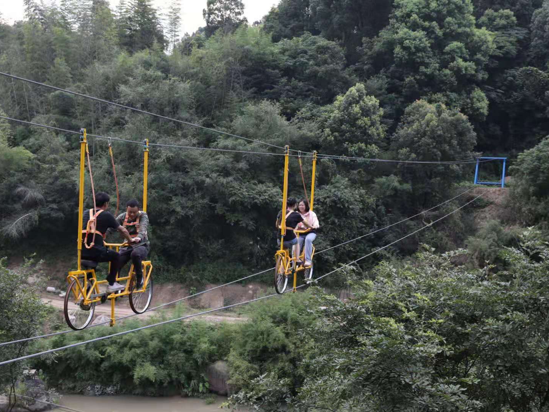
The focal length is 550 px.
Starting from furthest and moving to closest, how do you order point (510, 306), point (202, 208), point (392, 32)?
point (392, 32)
point (202, 208)
point (510, 306)

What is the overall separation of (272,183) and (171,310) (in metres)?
6.35

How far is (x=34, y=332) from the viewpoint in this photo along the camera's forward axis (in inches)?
550

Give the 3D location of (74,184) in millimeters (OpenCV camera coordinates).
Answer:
(-7937, -855, 22102)

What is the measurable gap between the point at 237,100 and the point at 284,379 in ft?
54.3

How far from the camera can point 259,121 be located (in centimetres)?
2318

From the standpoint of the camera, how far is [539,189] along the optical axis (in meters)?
20.5

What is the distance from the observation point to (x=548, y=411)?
738cm

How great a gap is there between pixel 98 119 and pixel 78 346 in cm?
1128

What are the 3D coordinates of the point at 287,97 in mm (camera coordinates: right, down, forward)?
(623, -5151, 26197)

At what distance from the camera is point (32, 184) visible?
2224 cm

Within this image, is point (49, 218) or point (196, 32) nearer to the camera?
point (49, 218)

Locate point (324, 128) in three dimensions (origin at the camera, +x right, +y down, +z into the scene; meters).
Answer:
(2.11, -3.28, 23.39)

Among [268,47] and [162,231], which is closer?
[162,231]

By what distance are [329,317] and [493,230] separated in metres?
12.9

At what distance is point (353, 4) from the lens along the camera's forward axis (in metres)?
27.6

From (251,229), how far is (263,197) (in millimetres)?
1423

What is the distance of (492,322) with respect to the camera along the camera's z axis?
7.49 m

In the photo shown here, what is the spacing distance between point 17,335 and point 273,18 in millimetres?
23139

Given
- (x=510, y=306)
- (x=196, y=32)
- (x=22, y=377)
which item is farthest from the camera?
(x=196, y=32)

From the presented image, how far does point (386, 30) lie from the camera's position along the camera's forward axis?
26285 mm

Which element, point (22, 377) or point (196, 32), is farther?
point (196, 32)

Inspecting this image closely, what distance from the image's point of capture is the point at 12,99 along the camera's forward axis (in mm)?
26873
